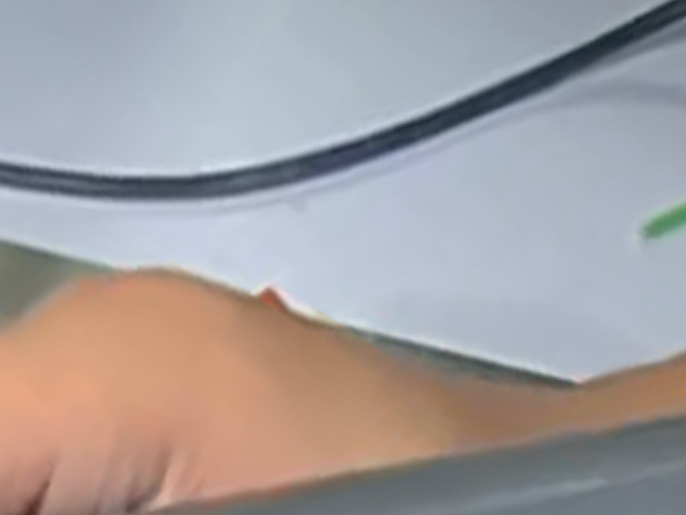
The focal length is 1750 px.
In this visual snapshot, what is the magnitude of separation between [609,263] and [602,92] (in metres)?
0.04

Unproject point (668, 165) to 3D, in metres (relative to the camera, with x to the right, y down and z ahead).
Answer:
(0.066, -0.019, 0.374)

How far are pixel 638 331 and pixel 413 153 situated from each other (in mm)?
57

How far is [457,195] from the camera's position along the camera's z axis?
357 millimetres

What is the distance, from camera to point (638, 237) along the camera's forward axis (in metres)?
0.36

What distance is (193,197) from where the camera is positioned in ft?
1.16

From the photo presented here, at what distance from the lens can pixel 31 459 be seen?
0.574 ft

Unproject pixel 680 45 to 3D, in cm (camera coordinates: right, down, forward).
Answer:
(7.2, -4.6, 39.0)

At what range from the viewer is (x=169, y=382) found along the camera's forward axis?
0.18 metres

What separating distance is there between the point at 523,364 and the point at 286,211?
0.179 ft

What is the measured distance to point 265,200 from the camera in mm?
353

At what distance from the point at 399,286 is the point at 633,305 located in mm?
45

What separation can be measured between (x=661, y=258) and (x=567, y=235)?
0.060ft

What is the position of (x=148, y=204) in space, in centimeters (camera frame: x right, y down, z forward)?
(-3.8, -1.0, 34.8)

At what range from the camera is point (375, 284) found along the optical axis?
1.127 feet

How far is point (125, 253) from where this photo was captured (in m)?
0.34

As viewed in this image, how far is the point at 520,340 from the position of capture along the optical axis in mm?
341
